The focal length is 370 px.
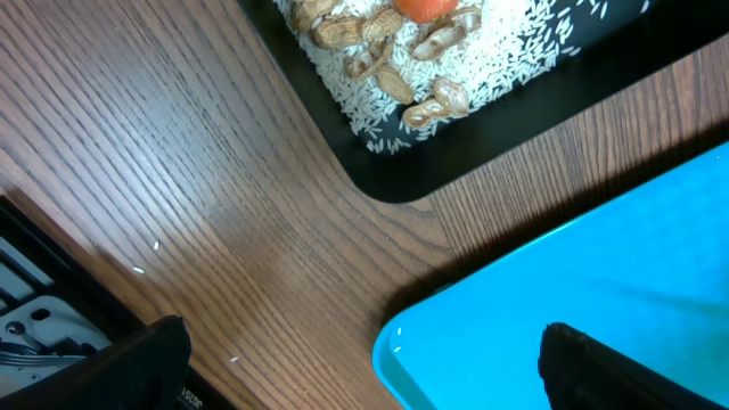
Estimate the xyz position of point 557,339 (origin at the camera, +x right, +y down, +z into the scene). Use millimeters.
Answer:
(46, 32, 88)

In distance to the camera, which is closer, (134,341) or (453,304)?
(134,341)

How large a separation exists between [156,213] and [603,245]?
0.910ft

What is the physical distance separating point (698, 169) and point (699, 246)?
63 millimetres

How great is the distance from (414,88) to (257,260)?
13.6cm

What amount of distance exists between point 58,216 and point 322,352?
183mm

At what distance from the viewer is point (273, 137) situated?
0.19 metres

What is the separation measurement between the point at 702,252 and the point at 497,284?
0.14 m

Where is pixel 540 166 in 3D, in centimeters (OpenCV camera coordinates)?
(10.0, -2.3, 21.3)

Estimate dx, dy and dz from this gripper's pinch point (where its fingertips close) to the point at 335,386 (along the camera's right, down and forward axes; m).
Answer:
(-0.023, 0.105, 0.188)

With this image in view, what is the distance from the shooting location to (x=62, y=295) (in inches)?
7.92

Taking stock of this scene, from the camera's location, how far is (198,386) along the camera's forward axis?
0.27 meters

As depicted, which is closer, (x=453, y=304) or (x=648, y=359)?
(x=453, y=304)

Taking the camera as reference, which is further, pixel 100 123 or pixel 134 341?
pixel 100 123

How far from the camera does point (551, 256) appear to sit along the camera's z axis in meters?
0.24

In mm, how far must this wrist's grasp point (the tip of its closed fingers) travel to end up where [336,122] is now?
120

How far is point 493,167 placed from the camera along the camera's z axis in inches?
8.29

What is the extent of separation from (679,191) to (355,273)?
209 millimetres

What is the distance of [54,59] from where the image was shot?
0.554 feet

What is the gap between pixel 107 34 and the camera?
0.545 feet

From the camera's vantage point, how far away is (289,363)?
0.881ft

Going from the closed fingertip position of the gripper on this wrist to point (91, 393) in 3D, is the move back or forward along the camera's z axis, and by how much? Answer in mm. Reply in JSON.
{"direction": "back", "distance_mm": 33}

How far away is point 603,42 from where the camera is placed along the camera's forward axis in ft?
0.59

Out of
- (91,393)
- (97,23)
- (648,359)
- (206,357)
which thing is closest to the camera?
(91,393)

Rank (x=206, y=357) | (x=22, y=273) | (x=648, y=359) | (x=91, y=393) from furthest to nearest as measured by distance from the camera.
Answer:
(x=648, y=359), (x=206, y=357), (x=22, y=273), (x=91, y=393)

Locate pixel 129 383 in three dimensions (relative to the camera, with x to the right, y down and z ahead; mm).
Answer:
(-47, 35, 72)

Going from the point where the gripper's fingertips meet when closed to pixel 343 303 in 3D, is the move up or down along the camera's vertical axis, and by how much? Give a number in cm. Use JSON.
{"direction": "down", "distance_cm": 3.1}
